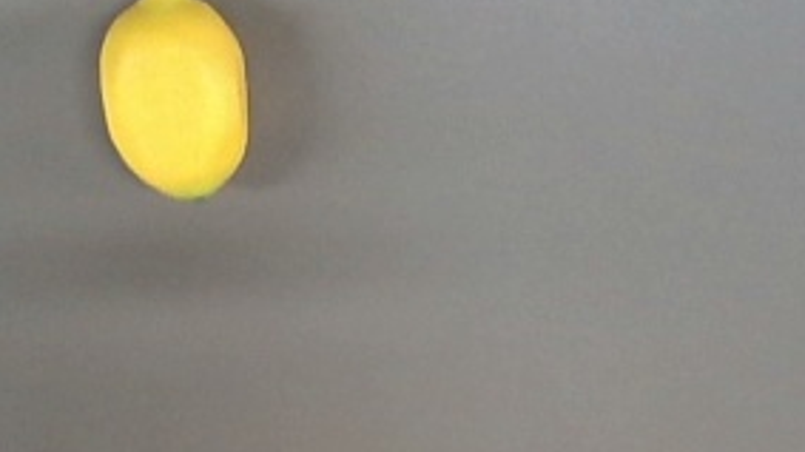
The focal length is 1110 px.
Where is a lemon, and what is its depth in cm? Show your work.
Location: (174, 69)
Opposite edges: (103, 90), (246, 90)
Size in pixels = 246 - 103 = 143 px
Physical size ~ 5.7 cm
Depth = focal length * physical size / size in pixels = 1110 * 5.7 / 143 = 44.2 cm
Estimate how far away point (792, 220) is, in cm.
51.8
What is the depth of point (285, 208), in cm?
51.7
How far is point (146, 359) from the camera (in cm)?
53.8
